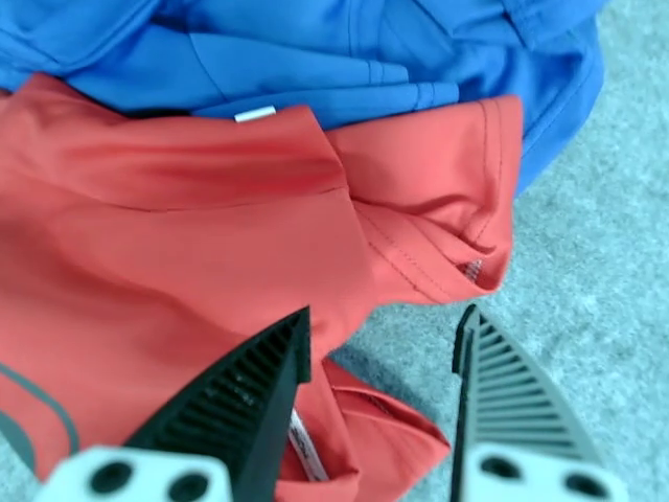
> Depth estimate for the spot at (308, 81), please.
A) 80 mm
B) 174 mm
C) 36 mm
B
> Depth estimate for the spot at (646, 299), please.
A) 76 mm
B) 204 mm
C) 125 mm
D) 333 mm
B
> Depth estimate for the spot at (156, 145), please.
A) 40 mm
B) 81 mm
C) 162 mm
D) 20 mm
C
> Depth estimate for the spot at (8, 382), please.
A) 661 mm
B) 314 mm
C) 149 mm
C
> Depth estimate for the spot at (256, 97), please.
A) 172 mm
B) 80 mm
A
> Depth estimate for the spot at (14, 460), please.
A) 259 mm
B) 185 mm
B
